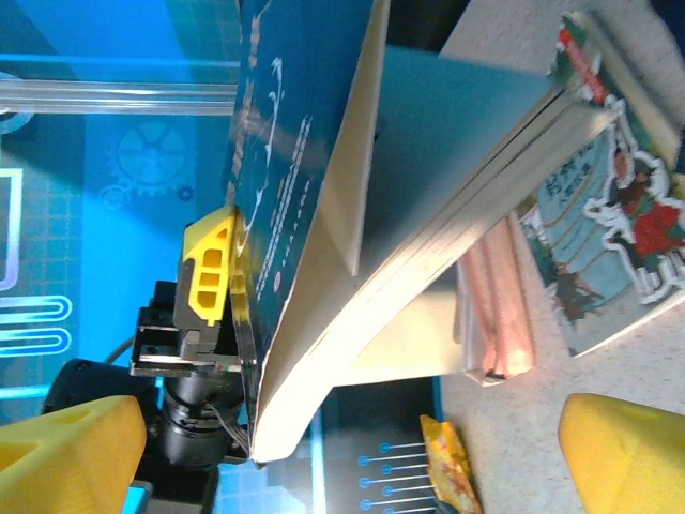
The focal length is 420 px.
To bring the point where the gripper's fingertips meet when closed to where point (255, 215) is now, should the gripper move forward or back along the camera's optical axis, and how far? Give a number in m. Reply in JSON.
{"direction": "forward", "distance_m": 0.083}

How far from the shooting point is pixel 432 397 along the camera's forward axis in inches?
29.97

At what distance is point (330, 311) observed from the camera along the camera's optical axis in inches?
3.84

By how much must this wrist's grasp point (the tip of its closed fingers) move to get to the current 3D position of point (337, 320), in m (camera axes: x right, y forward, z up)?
(-0.003, 0.002, 0.021)

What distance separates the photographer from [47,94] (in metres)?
0.707

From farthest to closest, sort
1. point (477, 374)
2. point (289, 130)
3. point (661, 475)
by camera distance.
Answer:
point (477, 374) > point (289, 130) > point (661, 475)

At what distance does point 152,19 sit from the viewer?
23.14 inches

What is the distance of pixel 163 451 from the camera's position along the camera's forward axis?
0.955 feet

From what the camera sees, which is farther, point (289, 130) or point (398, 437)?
point (398, 437)

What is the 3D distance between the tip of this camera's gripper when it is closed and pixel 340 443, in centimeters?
69.9

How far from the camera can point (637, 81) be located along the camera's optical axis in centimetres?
28.5

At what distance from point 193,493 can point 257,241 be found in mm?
220

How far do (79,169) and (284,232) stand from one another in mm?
759

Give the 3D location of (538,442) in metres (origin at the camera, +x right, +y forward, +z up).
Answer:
(0.196, 0.418, -0.183)

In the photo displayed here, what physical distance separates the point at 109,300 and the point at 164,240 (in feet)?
0.439

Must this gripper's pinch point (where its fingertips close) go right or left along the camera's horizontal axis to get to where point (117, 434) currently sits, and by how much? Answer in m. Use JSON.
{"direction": "left", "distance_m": 0.048}

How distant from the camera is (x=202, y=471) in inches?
11.66

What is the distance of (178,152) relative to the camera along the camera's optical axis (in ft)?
2.482

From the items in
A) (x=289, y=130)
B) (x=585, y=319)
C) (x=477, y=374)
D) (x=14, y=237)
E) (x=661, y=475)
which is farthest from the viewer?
(x=14, y=237)

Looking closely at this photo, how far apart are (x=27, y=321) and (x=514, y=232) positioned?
75.0 cm

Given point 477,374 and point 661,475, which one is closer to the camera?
point 661,475

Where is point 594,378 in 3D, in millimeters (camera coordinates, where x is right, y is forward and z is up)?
(206, 341, -96)

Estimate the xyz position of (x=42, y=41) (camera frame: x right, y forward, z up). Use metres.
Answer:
(-0.448, 0.616, 0.327)

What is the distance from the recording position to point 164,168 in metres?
0.749

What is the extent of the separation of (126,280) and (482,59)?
0.642m

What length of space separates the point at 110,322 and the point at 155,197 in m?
0.228

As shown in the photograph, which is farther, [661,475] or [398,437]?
[398,437]
